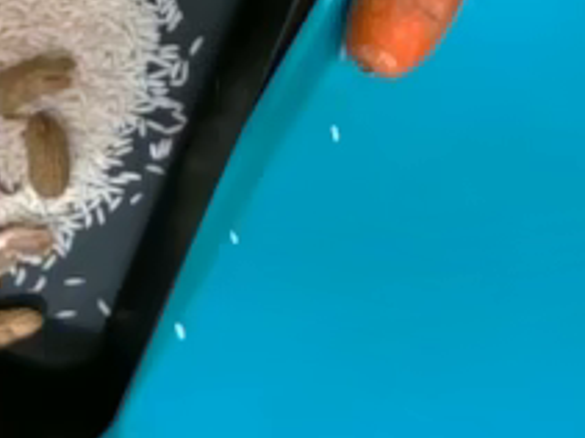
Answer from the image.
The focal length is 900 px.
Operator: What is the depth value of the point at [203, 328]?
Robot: About 31.7 cm
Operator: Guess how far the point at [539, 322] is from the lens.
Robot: About 33.0 cm
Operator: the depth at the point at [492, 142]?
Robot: About 30.1 cm
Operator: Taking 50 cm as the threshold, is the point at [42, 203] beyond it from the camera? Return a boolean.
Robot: False
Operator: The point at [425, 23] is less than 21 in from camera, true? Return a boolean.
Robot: True
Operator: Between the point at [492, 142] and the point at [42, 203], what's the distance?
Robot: About 14.9 cm
